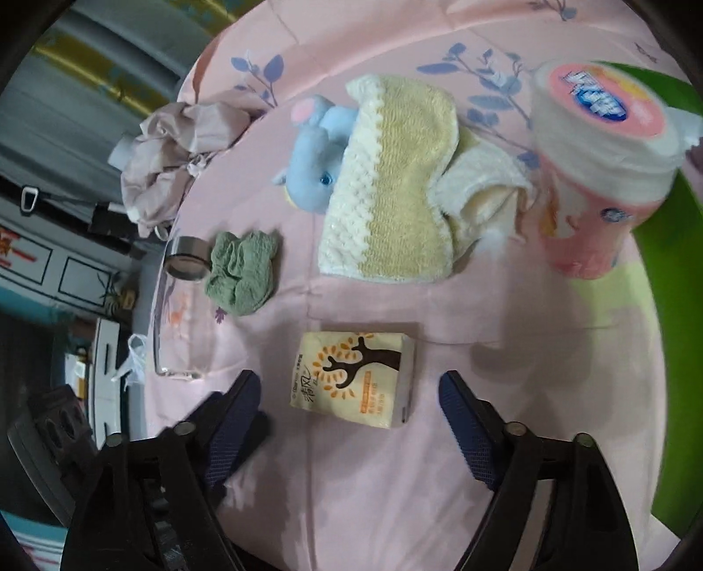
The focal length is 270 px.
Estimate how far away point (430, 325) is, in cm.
15.7
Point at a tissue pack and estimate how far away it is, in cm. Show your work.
Position in the image: (354, 380)
Opposite edges: (349, 421), (356, 332)
Size in pixels = √((356 - 349)² + (421 - 332)²) = 89 px
Real size ≈ 5.1 cm
Distance from the camera = focal length × real size / size in pixels = 270 × 5.1 / 89 = 15.5 cm
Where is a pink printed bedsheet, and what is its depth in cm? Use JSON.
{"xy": [374, 483], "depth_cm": 14.3}
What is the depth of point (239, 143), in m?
0.40
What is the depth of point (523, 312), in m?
0.13
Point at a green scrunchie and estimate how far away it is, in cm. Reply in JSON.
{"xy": [242, 279], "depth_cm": 24.2}
